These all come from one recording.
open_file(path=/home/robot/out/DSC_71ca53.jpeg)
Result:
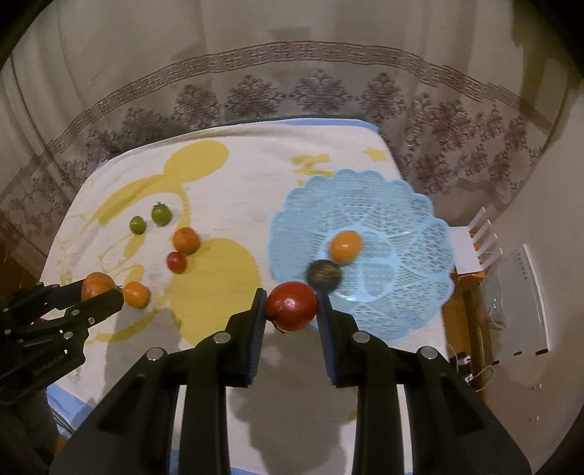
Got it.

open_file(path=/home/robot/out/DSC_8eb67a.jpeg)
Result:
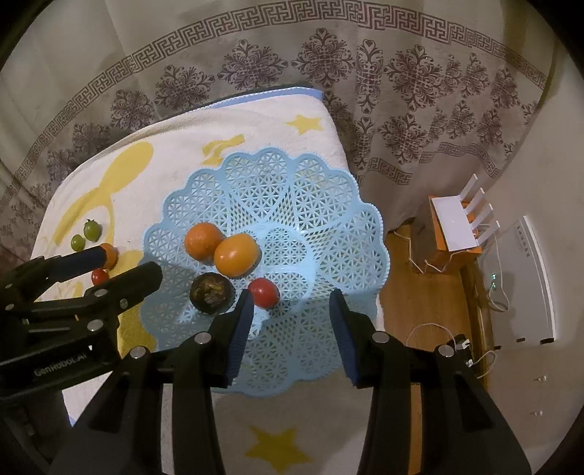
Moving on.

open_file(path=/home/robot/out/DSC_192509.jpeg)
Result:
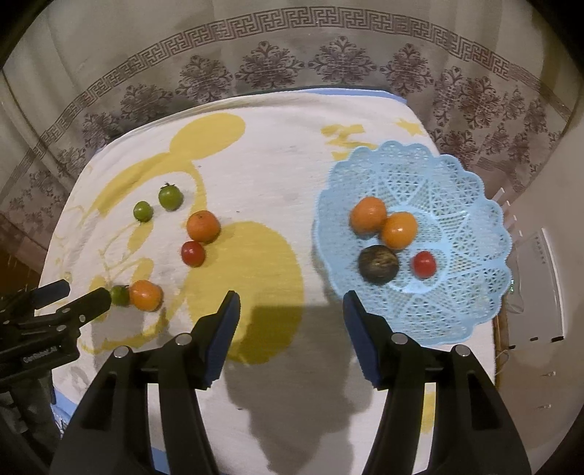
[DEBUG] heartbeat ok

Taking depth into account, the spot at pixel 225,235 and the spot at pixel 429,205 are 251 millimetres apart.
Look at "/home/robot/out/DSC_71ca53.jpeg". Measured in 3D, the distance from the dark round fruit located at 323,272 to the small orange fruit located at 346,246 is 40 millimetres.
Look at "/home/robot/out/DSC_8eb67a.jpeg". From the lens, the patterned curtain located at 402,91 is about 341 millimetres away.
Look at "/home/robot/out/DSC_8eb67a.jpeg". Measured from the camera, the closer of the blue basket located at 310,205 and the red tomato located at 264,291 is the red tomato.
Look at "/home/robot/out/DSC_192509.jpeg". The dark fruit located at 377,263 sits 191 millimetres from the camera.
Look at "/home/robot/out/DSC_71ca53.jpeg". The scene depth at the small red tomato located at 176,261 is 278 millimetres.
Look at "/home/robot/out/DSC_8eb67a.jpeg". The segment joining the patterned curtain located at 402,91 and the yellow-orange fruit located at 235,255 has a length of 441 millimetres.
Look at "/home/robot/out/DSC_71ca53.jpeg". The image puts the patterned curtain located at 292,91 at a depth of 448 millimetres.
